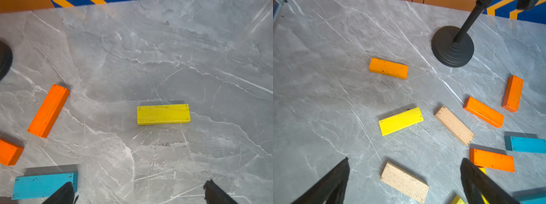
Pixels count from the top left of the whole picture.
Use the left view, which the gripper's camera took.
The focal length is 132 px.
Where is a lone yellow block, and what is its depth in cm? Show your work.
Pixel: (163, 113)
Edge pixels: (137, 115), (189, 113)
Size in pixels = √((189 − 137)² + (115 − 113)²) = 52 px
Real size ≈ 8.9 cm
Distance from the camera = focal length × real size ÷ size in pixels = 132 × 8.9 ÷ 52 = 22.6 cm
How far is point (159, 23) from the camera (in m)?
0.300
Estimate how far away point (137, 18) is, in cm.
30.5
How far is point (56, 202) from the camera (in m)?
0.076
